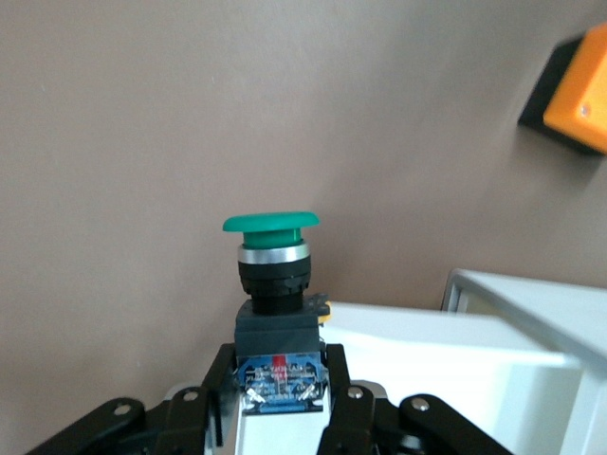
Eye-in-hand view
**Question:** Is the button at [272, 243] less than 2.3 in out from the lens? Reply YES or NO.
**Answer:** NO.

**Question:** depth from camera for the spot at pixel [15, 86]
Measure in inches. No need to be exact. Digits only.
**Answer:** 11

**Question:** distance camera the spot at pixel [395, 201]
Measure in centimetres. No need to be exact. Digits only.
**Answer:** 32

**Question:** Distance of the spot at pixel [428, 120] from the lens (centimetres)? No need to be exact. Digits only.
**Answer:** 30

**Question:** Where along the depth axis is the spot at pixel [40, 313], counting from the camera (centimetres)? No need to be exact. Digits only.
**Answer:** 31

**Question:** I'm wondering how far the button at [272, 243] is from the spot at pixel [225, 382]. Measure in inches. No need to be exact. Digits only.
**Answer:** 2

